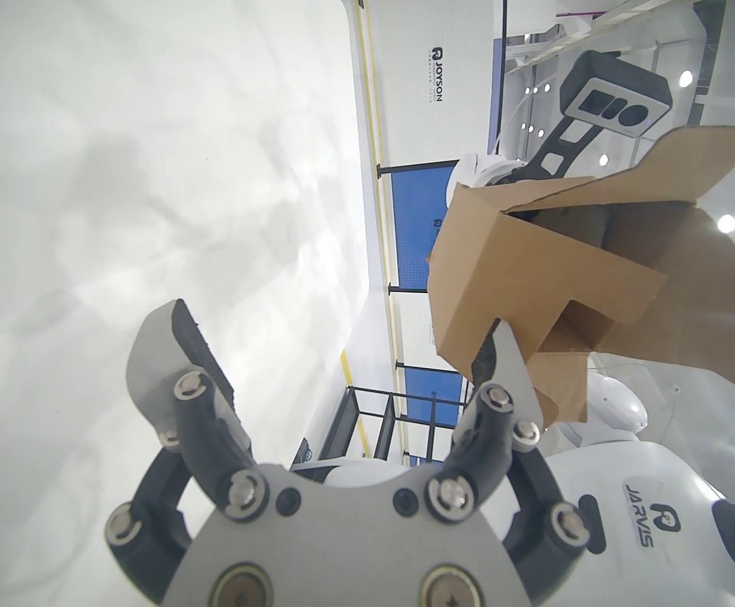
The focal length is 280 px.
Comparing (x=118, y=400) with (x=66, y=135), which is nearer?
(x=66, y=135)

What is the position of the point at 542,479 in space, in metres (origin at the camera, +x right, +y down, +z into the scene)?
(0.052, 0.046, 0.071)

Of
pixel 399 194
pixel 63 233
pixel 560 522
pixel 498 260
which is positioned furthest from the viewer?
pixel 399 194

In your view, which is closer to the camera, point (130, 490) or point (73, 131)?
point (73, 131)

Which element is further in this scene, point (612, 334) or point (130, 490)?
point (130, 490)

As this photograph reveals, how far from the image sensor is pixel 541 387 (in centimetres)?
13.8

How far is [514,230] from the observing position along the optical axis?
10.8 cm

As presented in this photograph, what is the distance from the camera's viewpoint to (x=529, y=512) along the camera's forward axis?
68 millimetres

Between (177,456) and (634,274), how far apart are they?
165 mm

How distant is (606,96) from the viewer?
16.7cm

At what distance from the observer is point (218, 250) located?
0.801 feet

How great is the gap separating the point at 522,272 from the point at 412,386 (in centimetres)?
410.6

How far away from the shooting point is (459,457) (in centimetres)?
6.7

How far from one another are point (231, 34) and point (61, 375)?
0.300 meters

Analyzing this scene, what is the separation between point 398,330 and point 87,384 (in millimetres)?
3835

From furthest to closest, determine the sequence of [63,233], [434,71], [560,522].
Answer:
[434,71]
[63,233]
[560,522]

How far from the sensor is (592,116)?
0.182 meters

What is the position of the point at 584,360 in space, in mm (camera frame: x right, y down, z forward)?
(127, 28, 144)

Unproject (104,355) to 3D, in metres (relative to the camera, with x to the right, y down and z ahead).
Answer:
(-0.150, 0.029, 0.160)

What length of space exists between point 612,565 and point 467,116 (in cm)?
296.5

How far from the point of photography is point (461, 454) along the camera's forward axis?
6.8 centimetres

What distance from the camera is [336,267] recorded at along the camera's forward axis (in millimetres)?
524
